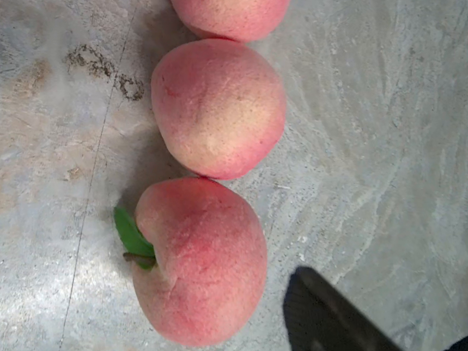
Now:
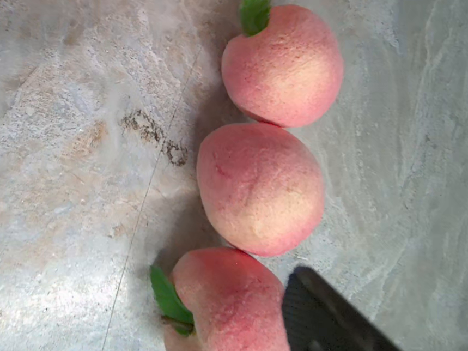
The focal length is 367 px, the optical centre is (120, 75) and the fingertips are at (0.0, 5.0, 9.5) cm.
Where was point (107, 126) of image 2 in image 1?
[49, 64]
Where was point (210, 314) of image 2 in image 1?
[167, 240]
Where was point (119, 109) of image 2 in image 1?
[61, 45]
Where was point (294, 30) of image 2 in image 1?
out of view
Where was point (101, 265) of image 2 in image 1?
[59, 210]
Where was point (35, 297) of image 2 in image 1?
out of view
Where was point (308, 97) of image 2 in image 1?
out of view
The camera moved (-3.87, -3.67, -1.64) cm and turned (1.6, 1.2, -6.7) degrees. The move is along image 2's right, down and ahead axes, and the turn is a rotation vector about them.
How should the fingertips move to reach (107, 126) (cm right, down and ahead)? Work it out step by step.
In image 1: (49, 64)
Lens distortion: small
With the camera's turn undone = (49, 64) rotated by (-1.6, -1.2, 6.7) degrees = (42, 66)
Disparity in x = 42 - 107 = -65 px
Pixels from centre = 42 - 120 = -78 px
Depth = (focal length * move right - pixels from centre * move ahead) / disparity = (367 * (-3.87) - (-78) * (-1.64)) / (-65) = (-1420.29 - 127.92) / (-65) = -1548.21 / (-65) = 23.8 cm
Right of the camera ≈ -0.9 cm
Down from the camera ≈ 3.1 cm
From the fingertips = (right, down, depth) - fingertips = (-0.9, 3.1, 23.8) - (0.0, 5.0, 9.5) = (-0.9, -1.9, 14.3) cm
Between the fingers? no
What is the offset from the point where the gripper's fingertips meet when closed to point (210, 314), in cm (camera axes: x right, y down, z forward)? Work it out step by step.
In image 1: (167, 240)
Lens distortion: small
With the camera's turn undone = (167, 240) rotated by (-1.6, -1.2, 6.7) degrees = (139, 256)
Disparity in x = 139 - 210 = -71 px
Pixels from centre = 139 - 120 = 19 px
Depth = (focal length * move right - pixels from centre * move ahead) / disparity = (367 * (-3.87) - 19 * (-1.64)) / (-71) = (-1420.29 - (-31.16)) / (-71) = -1389.13 / (-71) = 19.6 cm
Right of the camera ≈ 4.8 cm
Down from the camera ≈ 11.9 cm
From the fingertips = (right, down, depth) - fingertips = (4.8, 11.9, 19.6) - (0.0, 5.0, 9.5) = (4.8, 6.9, 10.1) cm
Between the fingers? no
